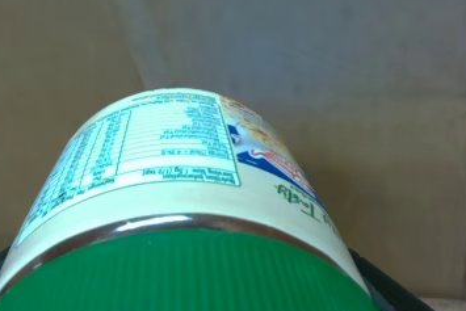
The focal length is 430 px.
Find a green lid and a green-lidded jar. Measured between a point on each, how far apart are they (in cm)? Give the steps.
Green lid: at (172, 290), depth ≈ 5.5 cm
Green-lidded jar: at (179, 253), depth ≈ 6.0 cm
Offset in the image plane ≈ 0.3 cm
Depth offset = 6.0 - 5.5 = 0.5 cm
Total distance = √(offset in the image plane² + depth offset²) = √(0.3² + 0.5²) = 0.6 cm
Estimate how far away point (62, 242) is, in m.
0.066
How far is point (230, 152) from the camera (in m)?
0.083
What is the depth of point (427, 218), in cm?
20.7
